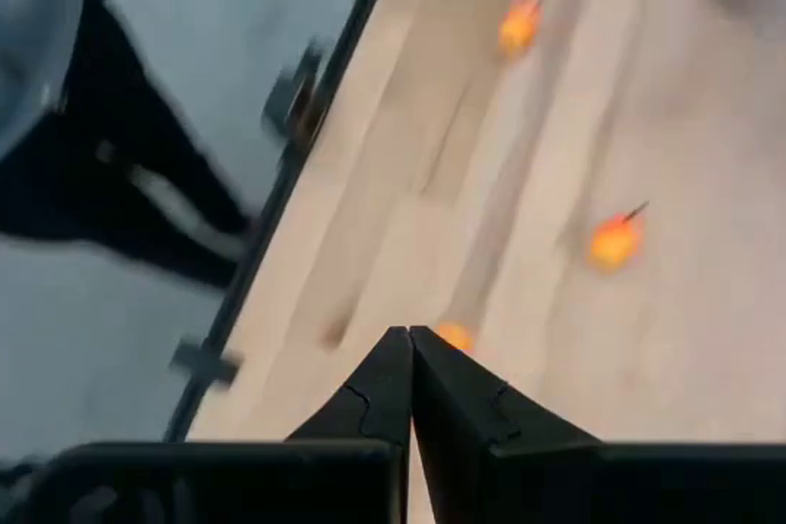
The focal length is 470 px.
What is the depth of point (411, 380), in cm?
7.8
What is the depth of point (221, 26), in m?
1.658
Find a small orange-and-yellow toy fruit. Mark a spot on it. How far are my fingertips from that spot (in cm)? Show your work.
Where the fingertips would meet: pixel (405, 345), depth ≈ 10.9 cm
Small orange-and-yellow toy fruit: pixel (617, 235), depth ≈ 31.5 cm
Ahead = object depth - fingertip depth = 31.5 - 10.9 = 20.6 cm
Right of the fingertips ≈ 16.3 cm
Down from the fingertips ≈ -3.9 cm
Distance = √(ahead² + right² + down²) = √(20.6² + 16.3² + (-3.9)²) = 26.6 cm
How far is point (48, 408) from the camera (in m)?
1.388
